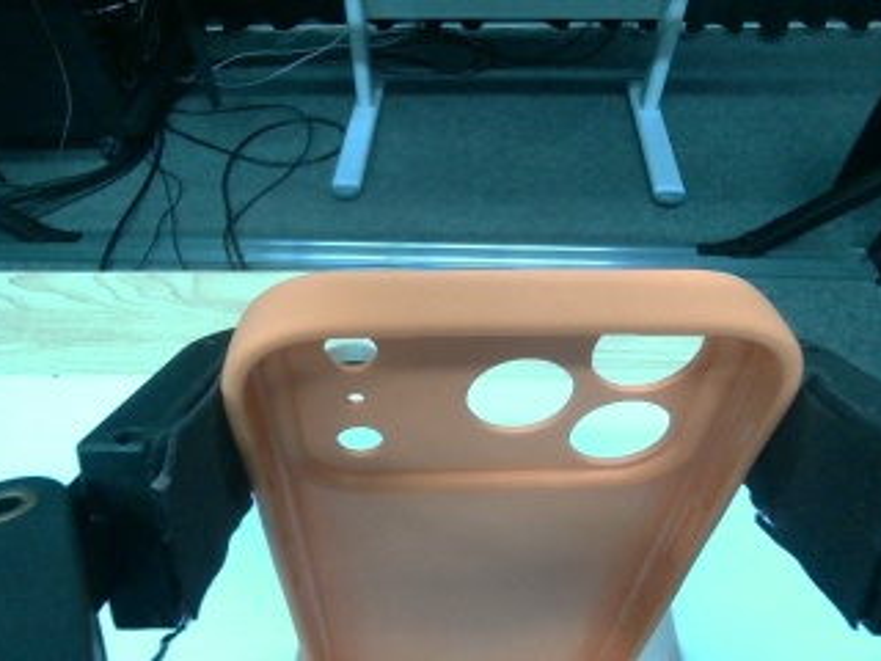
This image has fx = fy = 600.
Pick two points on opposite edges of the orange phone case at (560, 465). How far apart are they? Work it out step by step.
True span ≈ 6.9 cm
Opposite edges: (246, 465), (750, 465)
Span in the image = 750 - 246 = 504 px
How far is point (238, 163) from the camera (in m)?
1.50
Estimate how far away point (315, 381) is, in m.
0.08
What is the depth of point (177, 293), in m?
0.38
